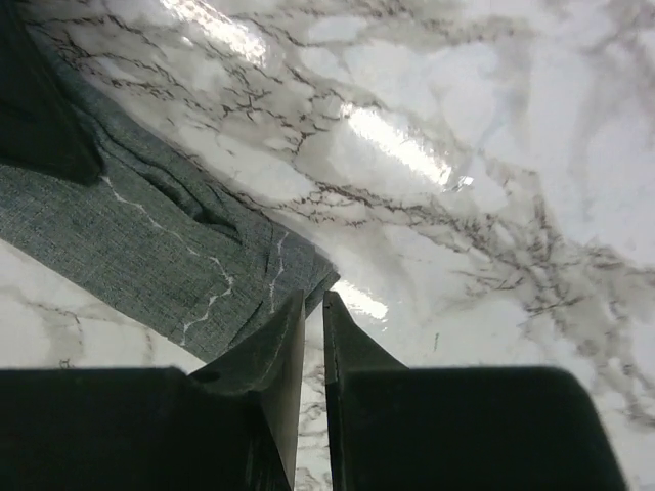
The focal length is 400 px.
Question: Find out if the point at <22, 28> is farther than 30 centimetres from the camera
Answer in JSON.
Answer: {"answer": false}

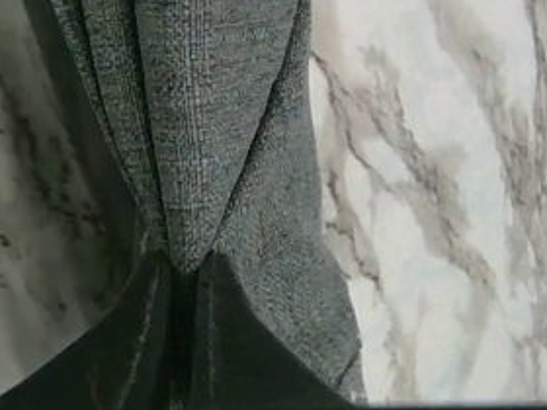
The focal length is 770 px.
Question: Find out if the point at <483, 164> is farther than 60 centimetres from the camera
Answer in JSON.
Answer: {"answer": false}

